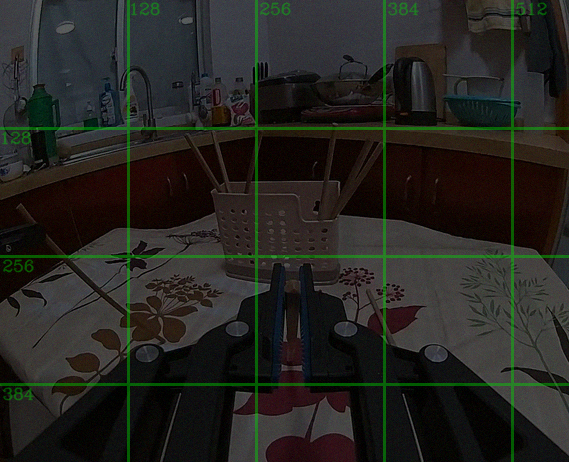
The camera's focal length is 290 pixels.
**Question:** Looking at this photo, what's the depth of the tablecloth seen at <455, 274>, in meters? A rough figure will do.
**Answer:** It's 0.41 meters away.

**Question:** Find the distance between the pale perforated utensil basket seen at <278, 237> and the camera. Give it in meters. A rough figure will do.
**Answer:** 0.42 meters or so.

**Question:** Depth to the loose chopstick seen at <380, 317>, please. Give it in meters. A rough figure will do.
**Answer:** Looks like 0.35 meters.

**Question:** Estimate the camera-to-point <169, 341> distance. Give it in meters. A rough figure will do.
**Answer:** Maybe 0.34 meters.

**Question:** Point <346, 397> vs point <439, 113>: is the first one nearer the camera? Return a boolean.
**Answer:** true

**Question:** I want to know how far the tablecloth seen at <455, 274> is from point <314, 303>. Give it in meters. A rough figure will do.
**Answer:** Roughly 0.41 meters.

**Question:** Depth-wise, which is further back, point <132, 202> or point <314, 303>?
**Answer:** It would be point <132, 202>.

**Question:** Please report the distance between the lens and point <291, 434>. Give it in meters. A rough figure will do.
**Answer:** It's roughly 0.22 meters from the lens.

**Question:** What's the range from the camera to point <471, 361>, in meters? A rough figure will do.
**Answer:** That's 0.25 meters.

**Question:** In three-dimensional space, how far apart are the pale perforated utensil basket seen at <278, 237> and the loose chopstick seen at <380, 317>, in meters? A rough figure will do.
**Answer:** Around 0.18 meters, point to point.

